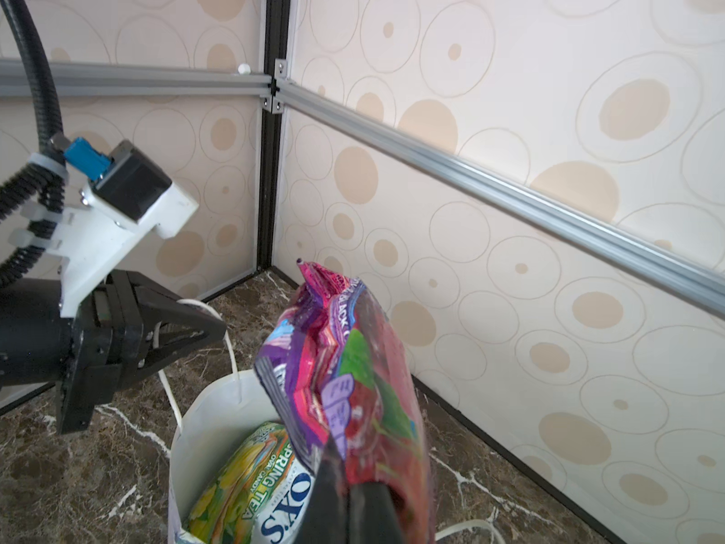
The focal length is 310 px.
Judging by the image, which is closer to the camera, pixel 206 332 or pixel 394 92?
pixel 206 332

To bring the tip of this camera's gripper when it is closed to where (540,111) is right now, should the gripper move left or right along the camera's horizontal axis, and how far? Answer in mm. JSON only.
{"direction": "right", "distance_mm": 236}

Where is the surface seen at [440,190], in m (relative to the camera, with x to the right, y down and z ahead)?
(0.130, -0.129, 0.517)

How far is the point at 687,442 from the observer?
0.46 m

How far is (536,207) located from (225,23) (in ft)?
1.82

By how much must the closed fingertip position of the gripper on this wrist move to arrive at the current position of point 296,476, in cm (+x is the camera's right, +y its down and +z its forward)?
(-5.6, 12.6, 18.4)

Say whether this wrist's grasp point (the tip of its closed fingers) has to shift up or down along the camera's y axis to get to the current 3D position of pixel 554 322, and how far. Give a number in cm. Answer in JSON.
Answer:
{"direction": "down", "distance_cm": 2.6}

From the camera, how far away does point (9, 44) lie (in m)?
0.32

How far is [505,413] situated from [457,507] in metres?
0.20

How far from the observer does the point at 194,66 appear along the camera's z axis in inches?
18.78

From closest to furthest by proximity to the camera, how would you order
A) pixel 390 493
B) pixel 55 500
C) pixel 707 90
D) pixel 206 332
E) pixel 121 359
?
1. pixel 390 493
2. pixel 121 359
3. pixel 206 332
4. pixel 707 90
5. pixel 55 500

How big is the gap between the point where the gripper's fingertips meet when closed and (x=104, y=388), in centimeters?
15.8

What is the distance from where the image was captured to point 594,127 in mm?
381

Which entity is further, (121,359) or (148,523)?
(148,523)

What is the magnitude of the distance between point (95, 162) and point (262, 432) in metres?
0.28

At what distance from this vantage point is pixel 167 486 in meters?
0.43

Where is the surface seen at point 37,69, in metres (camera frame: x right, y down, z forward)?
(-0.161, -0.094, 0.142)

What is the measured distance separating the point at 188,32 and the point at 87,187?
435 mm

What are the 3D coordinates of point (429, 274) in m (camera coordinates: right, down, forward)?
(0.129, 0.004, 0.596)

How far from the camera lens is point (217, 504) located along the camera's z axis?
0.900 feet

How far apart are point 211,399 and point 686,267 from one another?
534 mm

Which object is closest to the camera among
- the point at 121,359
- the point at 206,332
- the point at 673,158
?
the point at 121,359

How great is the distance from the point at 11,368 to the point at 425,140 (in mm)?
512

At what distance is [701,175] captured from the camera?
0.35m

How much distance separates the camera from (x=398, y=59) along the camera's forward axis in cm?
47.2

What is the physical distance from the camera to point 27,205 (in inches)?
5.63

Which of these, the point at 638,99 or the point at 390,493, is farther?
the point at 638,99
